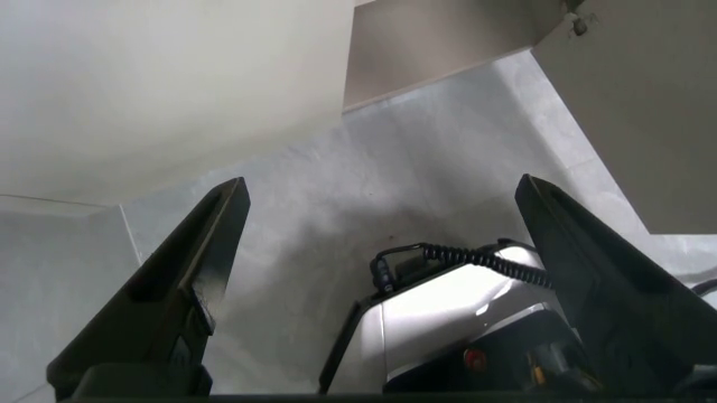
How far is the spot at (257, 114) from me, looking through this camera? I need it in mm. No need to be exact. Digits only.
432

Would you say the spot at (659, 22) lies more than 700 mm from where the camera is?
No.

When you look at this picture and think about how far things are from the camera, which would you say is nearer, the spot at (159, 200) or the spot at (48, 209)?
spot at (48, 209)

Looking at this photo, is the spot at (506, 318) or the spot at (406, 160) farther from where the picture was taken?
spot at (406, 160)

